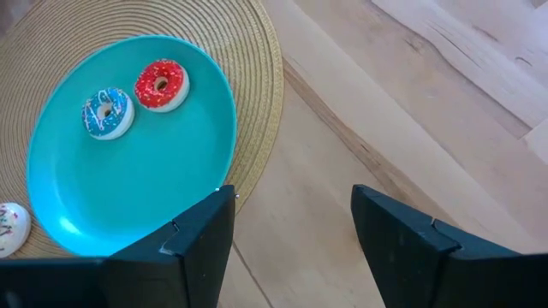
If you crop this photo from the top edge downward, is the red donut near (163, 85) the last of the two to be cut away, compared with the tiny cream sprinkled donut near (14, 209)?
Answer:
no
After turning the image 90 degrees clockwise, is the tiny cream sprinkled donut near (14, 209) above or below the red donut near (163, 85)?
Answer:
above
If the tiny cream sprinkled donut near (14, 209) tows the red donut near (163, 85) behind it, which way is the pair heading in the image, right or left?
Answer:
left
